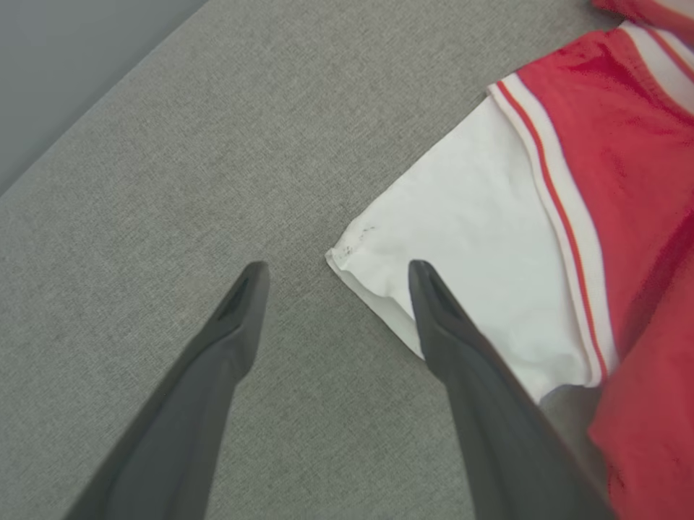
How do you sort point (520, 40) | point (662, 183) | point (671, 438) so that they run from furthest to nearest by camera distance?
point (520, 40), point (662, 183), point (671, 438)

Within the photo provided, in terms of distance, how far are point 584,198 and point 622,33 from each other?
0.296 ft

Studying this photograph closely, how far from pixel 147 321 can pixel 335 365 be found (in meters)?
0.11

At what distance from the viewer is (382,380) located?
0.604 ft

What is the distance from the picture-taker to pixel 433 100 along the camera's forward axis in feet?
0.64

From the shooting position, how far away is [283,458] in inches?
7.20

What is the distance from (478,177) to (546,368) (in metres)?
0.10

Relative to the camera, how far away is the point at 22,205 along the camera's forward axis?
21.1 cm

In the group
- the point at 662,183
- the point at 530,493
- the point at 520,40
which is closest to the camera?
the point at 530,493

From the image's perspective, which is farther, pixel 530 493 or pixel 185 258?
pixel 185 258

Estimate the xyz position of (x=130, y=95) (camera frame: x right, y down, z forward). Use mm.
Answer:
(-141, -108, 214)

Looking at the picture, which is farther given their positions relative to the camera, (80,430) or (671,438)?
(80,430)

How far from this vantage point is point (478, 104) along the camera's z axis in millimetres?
194

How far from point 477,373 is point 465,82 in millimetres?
178

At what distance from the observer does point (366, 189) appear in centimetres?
19.2

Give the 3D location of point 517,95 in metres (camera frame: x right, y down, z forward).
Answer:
(0.089, -0.086, 0.185)

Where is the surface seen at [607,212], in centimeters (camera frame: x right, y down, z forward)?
(12.6, -2.3, 17.5)

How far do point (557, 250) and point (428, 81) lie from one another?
11.4 centimetres

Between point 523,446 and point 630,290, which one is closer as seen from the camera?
point 523,446

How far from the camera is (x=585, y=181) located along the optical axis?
0.18 m

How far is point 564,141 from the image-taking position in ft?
0.60

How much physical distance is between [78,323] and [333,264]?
153 millimetres

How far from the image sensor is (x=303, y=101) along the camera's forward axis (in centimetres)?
20.0
